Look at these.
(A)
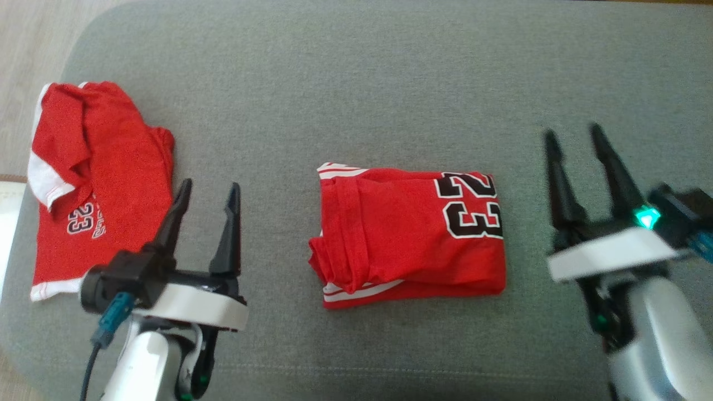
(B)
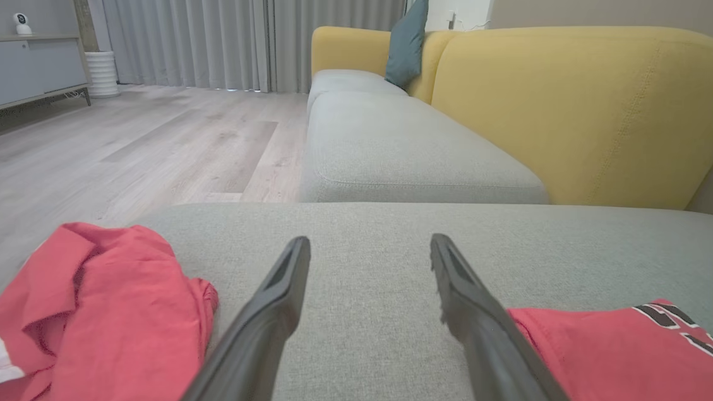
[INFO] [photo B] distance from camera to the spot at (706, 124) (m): 0.57
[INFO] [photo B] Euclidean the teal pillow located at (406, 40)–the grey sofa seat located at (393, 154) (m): 1.37
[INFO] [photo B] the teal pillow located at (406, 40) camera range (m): 1.79
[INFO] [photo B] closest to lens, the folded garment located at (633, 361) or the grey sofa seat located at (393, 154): folded garment
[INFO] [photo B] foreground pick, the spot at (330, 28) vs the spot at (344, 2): spot at (330, 28)
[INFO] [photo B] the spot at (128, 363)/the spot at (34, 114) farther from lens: spot at (34, 114)
